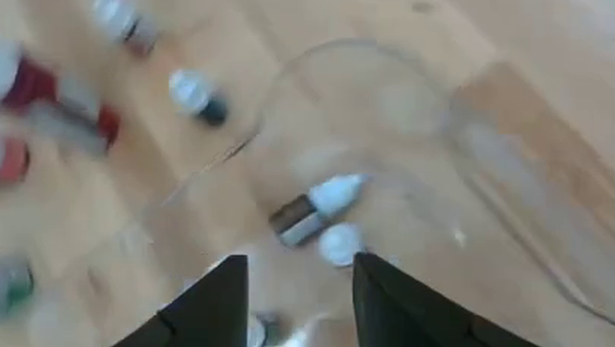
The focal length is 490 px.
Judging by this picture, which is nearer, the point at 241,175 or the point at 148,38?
the point at 241,175

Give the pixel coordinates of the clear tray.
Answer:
(323, 219)

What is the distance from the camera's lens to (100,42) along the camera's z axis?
1.060 feet

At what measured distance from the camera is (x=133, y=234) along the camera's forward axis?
0.28 metres

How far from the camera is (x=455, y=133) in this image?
0.844 feet

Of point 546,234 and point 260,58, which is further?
point 260,58

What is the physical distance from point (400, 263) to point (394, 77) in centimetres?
10.0

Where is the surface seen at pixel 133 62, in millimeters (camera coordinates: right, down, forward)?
(-114, -73, 313)

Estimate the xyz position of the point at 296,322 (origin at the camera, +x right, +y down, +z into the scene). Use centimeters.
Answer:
(-0.6, 7.6, 24.7)

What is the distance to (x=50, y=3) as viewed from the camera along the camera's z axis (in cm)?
34.2

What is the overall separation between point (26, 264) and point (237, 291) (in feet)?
0.86

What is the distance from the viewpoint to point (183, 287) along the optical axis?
264 millimetres

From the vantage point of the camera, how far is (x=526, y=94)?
255 mm

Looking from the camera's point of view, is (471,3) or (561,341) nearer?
(561,341)

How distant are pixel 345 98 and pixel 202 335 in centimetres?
22.0

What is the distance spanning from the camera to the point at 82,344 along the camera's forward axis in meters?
0.27

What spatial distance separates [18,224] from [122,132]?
9.2 centimetres

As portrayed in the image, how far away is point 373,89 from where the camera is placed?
0.27 meters
